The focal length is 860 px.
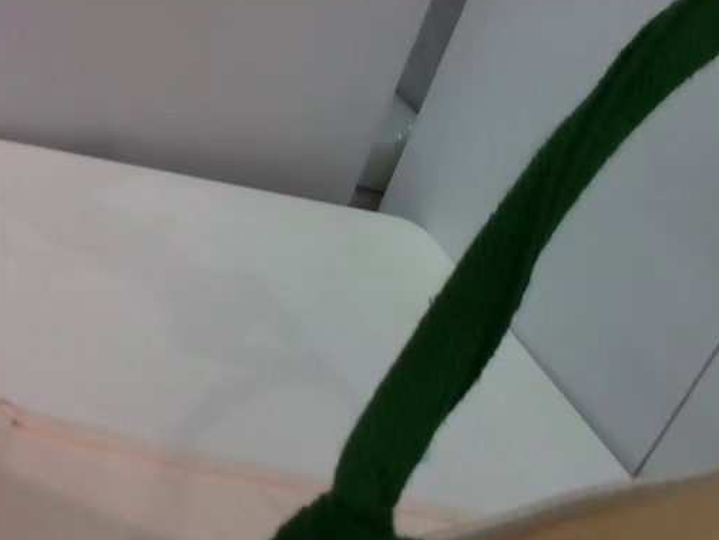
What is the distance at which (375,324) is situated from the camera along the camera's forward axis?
0.596 meters

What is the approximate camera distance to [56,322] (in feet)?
1.543

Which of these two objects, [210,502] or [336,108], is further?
[336,108]

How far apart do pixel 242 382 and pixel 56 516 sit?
5.43 inches

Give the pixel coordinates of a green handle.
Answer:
[507,270]

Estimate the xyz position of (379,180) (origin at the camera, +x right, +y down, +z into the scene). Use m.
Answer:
(0.021, -0.093, 0.888)

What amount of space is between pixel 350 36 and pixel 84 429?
46.4 cm

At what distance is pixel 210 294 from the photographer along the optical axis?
1.813 ft

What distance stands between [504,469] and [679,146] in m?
0.230

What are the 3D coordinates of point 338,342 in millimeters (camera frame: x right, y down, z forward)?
(-14, 47, 556)

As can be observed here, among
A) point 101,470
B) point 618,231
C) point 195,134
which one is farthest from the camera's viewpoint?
point 195,134

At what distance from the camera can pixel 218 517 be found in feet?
1.286

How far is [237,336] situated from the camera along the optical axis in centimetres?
52.1

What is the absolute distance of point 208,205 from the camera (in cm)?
66.9

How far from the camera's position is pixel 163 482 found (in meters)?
0.399

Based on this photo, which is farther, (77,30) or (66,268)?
(77,30)

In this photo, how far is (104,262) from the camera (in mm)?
540

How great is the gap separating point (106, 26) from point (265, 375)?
0.318 meters
